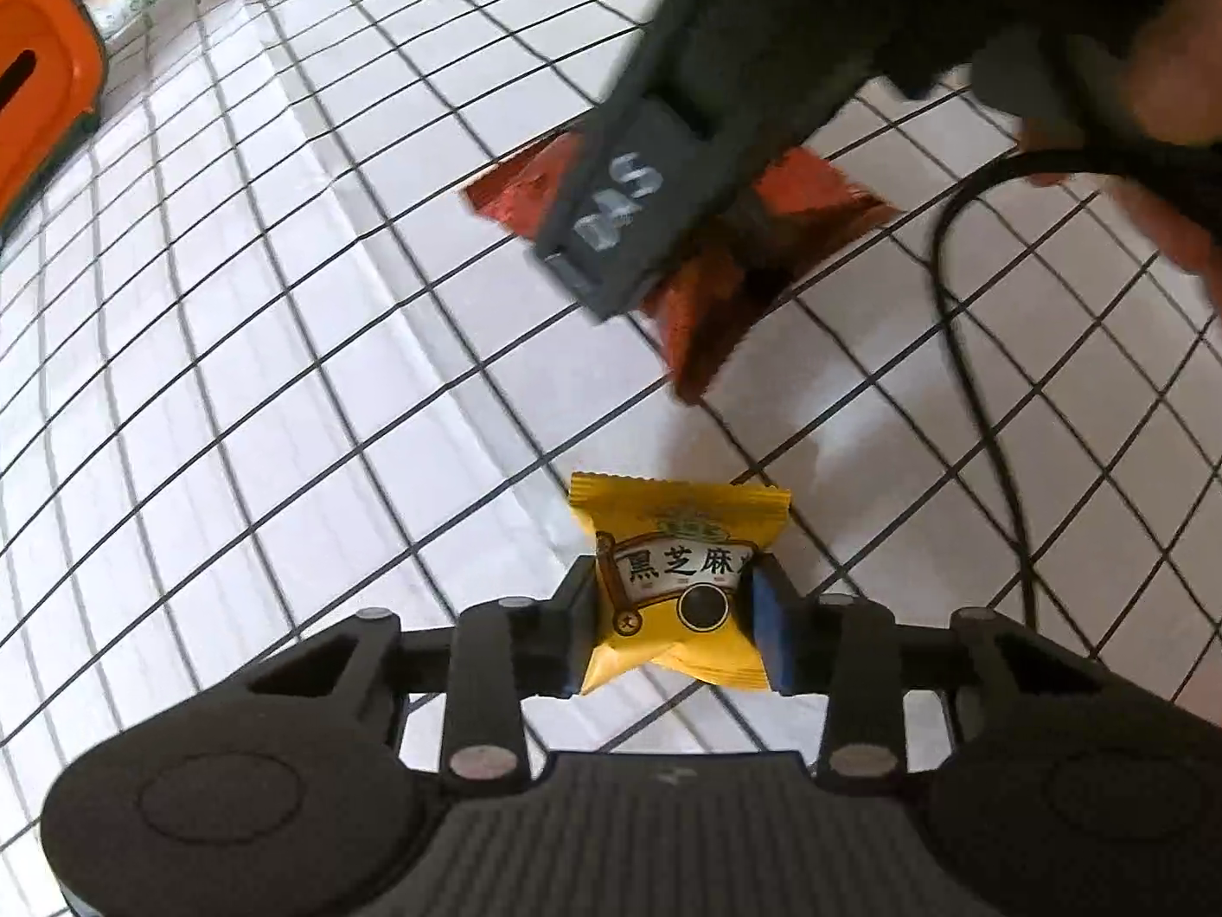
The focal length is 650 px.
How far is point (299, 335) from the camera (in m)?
0.200
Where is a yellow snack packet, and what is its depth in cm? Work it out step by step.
Position in the image: (674, 545)
Endpoints: (666, 666), (681, 482)
Span in the image = √((681 - 666)² + (666 - 482)²) = 185 px
Physical span ≈ 4.3 cm
Depth = focal length · physical span / span in the image = 650 · 4.3 / 185 = 15.1 cm
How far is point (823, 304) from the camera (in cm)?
20.5
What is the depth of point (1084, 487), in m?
0.181
